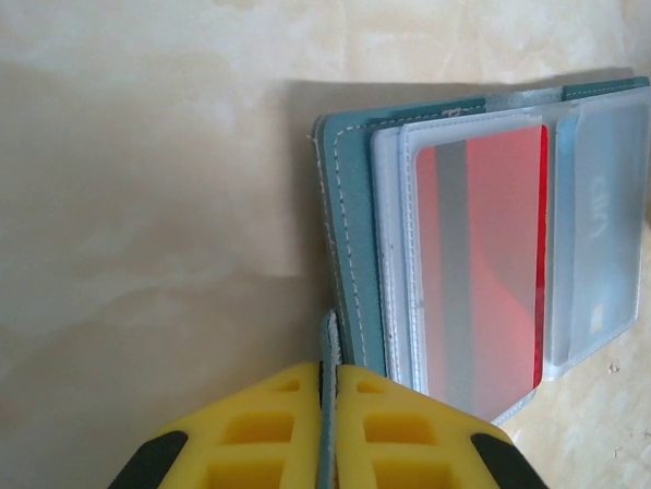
**Question:** Is the red card at column 491, row 261 inside 3 cm of the manipulator's finger tips?
(A) No (B) Yes
**Answer:** A

